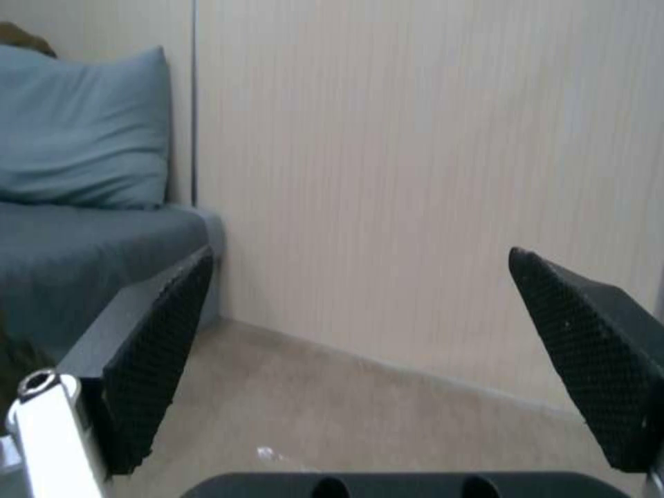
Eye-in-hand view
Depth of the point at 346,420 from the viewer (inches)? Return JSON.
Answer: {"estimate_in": 32.3}
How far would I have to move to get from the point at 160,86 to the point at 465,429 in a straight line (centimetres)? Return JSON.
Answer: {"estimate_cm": 115.8}
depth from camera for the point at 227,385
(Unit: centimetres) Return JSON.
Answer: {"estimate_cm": 88.5}
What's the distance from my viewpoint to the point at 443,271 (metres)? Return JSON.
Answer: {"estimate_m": 0.932}
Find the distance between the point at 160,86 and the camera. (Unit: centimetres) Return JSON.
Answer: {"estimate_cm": 106.5}
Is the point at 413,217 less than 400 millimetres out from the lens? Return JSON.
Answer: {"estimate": false}
